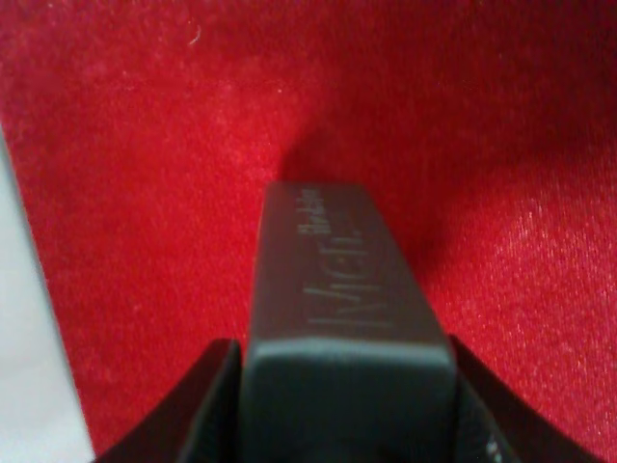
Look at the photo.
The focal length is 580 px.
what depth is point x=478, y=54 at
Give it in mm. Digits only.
171

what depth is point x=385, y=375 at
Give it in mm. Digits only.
93

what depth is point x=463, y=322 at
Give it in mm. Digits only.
193

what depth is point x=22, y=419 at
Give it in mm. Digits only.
236

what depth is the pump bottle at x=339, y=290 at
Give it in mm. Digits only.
111

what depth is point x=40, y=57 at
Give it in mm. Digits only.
217

